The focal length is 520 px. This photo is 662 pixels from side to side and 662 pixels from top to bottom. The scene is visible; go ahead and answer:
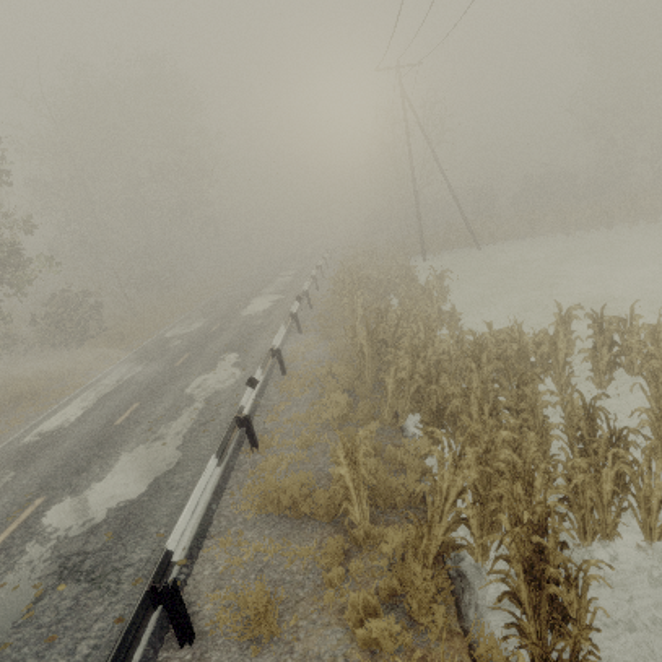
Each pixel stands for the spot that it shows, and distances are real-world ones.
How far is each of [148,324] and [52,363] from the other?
709 cm

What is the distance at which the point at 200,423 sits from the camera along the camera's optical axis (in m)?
13.6

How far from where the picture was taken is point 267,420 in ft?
43.2

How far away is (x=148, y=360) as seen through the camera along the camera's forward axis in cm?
2212

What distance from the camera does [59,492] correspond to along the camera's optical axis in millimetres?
11653

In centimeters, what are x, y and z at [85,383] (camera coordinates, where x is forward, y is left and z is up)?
(2133, 913, -194)

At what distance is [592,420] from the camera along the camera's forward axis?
7875 millimetres

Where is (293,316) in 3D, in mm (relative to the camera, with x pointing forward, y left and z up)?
(21089, 1383, 603)

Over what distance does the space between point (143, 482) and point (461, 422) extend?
6.46 metres

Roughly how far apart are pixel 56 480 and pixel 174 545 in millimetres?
6075

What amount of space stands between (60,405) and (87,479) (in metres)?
7.89

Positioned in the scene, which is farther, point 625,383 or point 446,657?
point 625,383

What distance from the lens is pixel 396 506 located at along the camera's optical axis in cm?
841

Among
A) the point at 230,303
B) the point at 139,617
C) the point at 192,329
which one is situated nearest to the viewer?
the point at 139,617

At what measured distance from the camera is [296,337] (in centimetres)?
2089

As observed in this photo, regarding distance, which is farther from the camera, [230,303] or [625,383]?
[230,303]

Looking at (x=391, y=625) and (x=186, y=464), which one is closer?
(x=391, y=625)

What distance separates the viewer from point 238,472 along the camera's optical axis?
35.7 feet

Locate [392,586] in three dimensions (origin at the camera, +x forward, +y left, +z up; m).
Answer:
(6.07, -0.74, -2.95)

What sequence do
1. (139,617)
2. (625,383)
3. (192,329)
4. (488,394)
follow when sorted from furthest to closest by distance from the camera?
1. (192,329)
2. (625,383)
3. (488,394)
4. (139,617)
